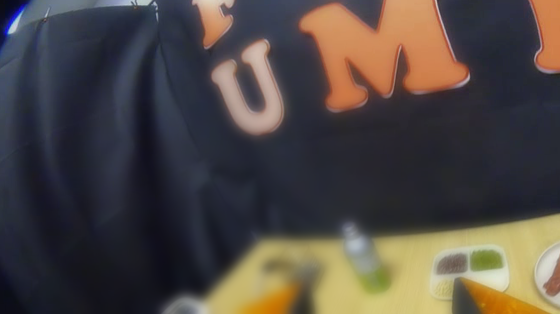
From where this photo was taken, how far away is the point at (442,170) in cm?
56.7
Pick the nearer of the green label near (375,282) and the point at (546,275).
point at (546,275)
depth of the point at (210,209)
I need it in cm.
121.2
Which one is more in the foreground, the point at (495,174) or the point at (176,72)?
point at (495,174)
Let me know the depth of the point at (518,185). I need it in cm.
44.8
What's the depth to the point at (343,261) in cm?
65.8
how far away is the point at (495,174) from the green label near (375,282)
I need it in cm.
38.5
